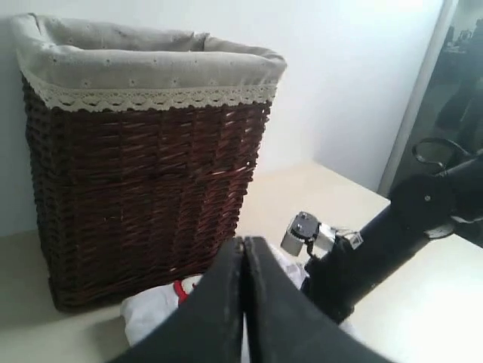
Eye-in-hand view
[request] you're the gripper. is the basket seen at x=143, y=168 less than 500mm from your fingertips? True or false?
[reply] True
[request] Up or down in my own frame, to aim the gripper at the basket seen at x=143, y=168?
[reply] Down
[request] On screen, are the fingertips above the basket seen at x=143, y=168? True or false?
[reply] False
